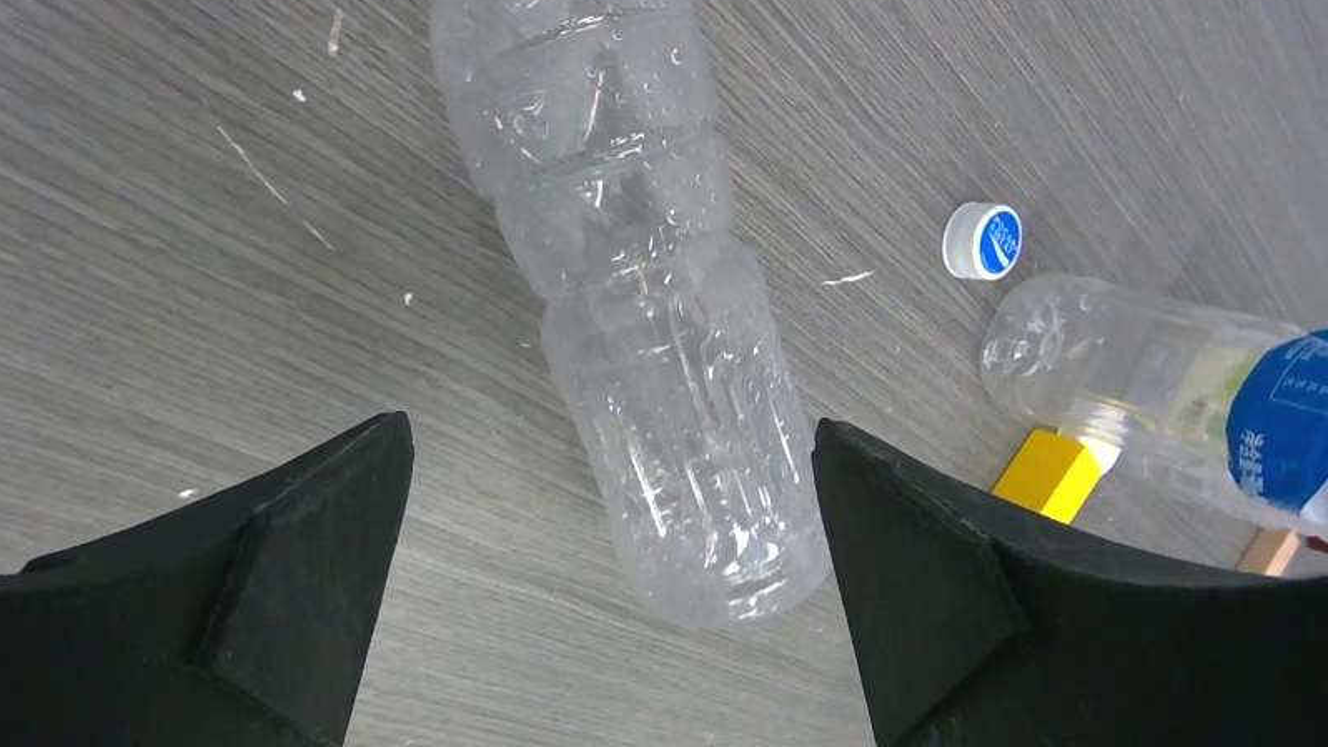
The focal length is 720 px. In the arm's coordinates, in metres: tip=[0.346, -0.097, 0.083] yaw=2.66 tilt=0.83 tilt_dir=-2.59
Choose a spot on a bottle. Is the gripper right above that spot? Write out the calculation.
Bottle: at (1179, 381)
Where the gripper would land: (493, 375)
Offset right in the picture ~ 0.210 m
Offset up in the picture ~ -0.010 m
Picture right, in the arm's axes = (cos(yaw), sin(yaw)) = (cos(2.66), sin(2.66)) = (-0.886, 0.463)
Picture up, in the arm's axes = (-sin(yaw), cos(yaw)) = (-0.463, -0.886)
Move = offset right * picture right + offset up * picture up = 0.210 * (-0.886, 0.463) + (-0.010) * (-0.463, -0.886) = (-0.181, 0.106) m
New position = tip + move = (0.346, -0.097) + (-0.181, 0.106) = (0.165, 0.009) m
Length of the move = sqrt((-0.181)**2 + 0.106**2) = 0.210 m
Lined up (within 0.02 m)? 0.210 >= 0.02, so no
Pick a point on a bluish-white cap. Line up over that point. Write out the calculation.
Bluish-white cap: at (982, 243)
Where the gripper would land: (493, 375)
Offset right in the picture ~ 0.190 m
Offset up in the picture ~ 0.035 m
Picture right, in the arm's axes = (cos(yaw), sin(yaw)) = (cos(2.66), sin(2.66)) = (-0.886, 0.463)
Picture up, in the arm's axes = (-sin(yaw), cos(yaw)) = (-0.463, -0.886)
Move = offset right * picture right + offset up * picture up = 0.190 * (-0.886, 0.463) + 0.035 * (-0.463, -0.886) = (-0.185, 0.057) m
New position = tip + move = (0.346, -0.097) + (-0.185, 0.057) = (0.161, -0.040) m
Length of the move = sqrt((-0.185)**2 + 0.057**2) = 0.194 m
Lined up before the move (within 0.02 m)? 0.194 >= 0.02, so no
